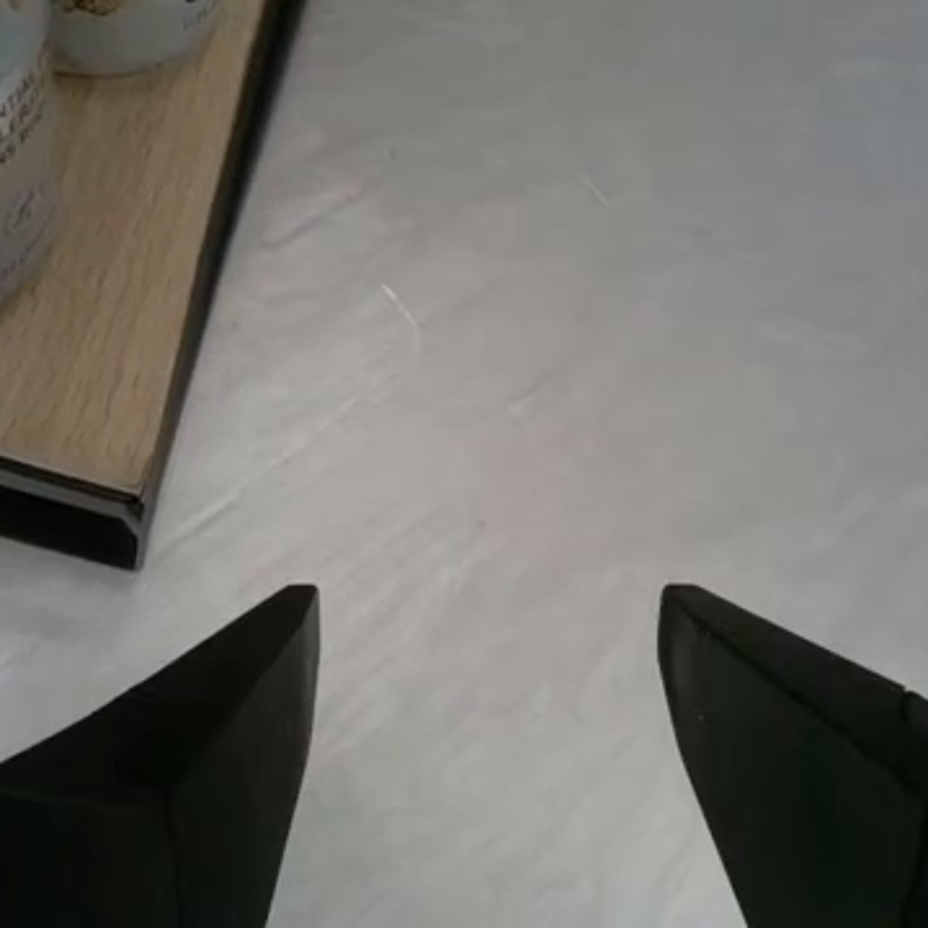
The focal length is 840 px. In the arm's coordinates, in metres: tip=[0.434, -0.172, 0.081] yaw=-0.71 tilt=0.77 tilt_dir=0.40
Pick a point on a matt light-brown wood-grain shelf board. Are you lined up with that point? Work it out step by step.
Matt light-brown wood-grain shelf board: pixel (19, 362)
Where the gripper would land if it went straight down: (305, 672)
Error right in the image: about -0.063 m
Error up in the image: about 0.044 m
Image right, in the arm's axes = (cos(yaw), sin(yaw)) = (cos(-0.71), sin(-0.71)) = (0.758, -0.652)
Image up, in the arm's axes = (-sin(yaw), cos(yaw)) = (0.652, 0.758)
Move = error right * image right + error up * image up = -0.063 * (0.758, -0.652) + 0.044 * (0.652, 0.758) = (-0.019, 0.074) m
Target = tip + move = (0.434, -0.172) + (-0.019, 0.074) = (0.415, -0.098) m
Length of the move = sqrt((-0.019)^2 + 0.074^2) = 0.076 m
Lined up (within 0.02 m)? 0.076 >= 0.02, so no
